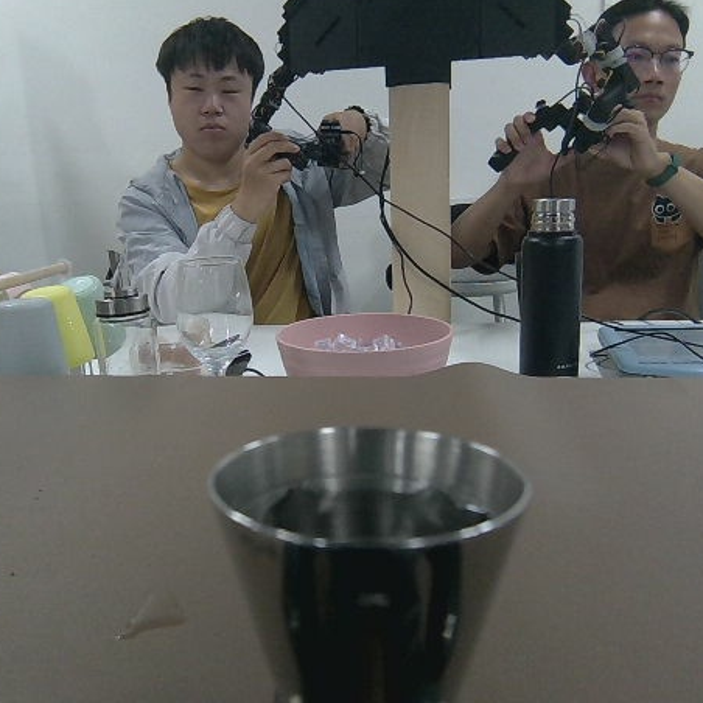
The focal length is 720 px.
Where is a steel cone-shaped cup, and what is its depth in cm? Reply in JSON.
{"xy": [333, 601], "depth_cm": 15.1}
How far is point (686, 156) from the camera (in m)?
1.448
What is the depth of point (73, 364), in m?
0.775
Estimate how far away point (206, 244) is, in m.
1.184
